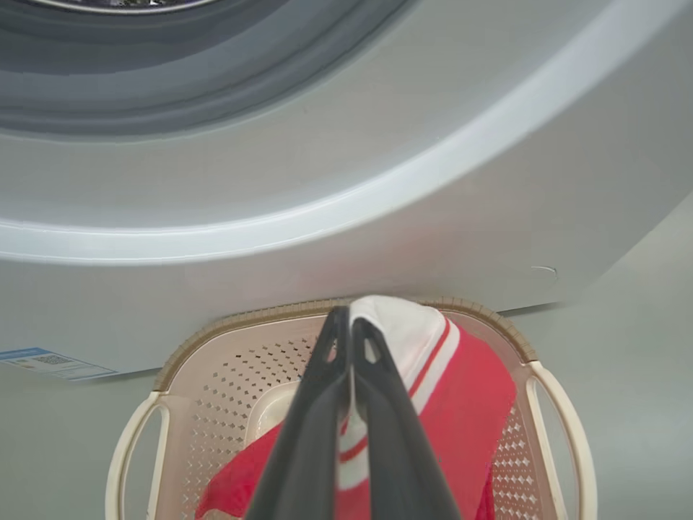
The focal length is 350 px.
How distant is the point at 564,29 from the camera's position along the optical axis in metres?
0.14

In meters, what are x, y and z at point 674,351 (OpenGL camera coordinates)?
(0.454, -0.126, -0.464)

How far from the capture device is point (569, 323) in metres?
0.46

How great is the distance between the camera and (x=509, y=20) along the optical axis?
142 mm

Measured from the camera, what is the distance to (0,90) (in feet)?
0.53

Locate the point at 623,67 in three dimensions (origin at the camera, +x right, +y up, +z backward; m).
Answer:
(0.125, 0.087, -0.157)

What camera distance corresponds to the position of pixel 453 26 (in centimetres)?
14.5

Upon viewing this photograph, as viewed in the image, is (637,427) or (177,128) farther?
(637,427)

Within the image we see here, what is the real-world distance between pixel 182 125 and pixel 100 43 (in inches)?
1.83

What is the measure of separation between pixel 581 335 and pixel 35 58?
1.893ft

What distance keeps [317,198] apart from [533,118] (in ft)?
0.42

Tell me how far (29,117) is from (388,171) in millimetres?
190

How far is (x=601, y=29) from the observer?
5.54 inches

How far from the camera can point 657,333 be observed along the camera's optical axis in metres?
0.47

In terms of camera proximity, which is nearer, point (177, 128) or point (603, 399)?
point (177, 128)

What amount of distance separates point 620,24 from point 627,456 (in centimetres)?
47.1

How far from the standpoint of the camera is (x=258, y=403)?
0.34 metres

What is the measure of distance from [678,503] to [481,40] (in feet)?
1.81

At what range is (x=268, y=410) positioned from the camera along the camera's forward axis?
0.34m

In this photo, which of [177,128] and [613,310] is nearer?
[177,128]

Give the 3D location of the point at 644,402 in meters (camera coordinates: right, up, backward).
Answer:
(0.380, -0.181, -0.426)
